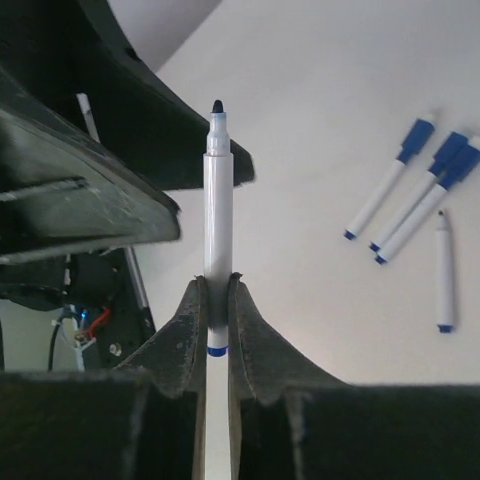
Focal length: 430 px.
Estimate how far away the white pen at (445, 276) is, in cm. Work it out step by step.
Actual size ≈ 8.5 cm
Opposite edges: (445, 213), (446, 332)
Size in the image = √((446 − 445)² + (332 − 213)²) = 119 px
Depth = focal length × actual size / size in the image = 430 × 8.5 / 119 = 30.7 cm
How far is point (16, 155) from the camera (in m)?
0.149
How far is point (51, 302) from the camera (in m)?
0.441
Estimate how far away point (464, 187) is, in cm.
30.8
